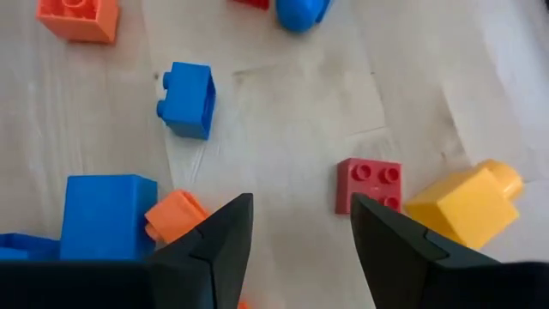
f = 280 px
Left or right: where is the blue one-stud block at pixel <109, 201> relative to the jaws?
left
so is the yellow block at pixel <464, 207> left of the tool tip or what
nope
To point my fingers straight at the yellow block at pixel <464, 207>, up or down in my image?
down
